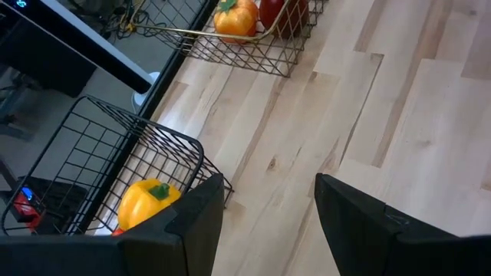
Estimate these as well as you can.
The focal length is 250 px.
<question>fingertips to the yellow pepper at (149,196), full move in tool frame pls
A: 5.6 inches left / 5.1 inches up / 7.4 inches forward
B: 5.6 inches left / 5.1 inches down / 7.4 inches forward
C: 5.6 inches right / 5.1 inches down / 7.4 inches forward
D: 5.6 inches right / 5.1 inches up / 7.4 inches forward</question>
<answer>B</answer>
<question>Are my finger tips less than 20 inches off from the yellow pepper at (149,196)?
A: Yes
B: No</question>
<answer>A</answer>
